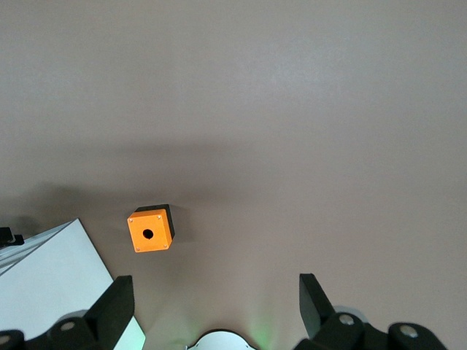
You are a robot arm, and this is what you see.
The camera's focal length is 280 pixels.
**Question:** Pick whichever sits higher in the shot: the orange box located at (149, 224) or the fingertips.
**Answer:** The orange box located at (149, 224)

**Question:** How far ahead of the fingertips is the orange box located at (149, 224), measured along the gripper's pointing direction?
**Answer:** About 40.6 cm

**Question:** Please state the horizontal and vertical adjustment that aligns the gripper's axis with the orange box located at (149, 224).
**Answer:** Left by 16.0 cm, then down by 8.6 cm

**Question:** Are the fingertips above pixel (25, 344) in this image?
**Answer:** Yes

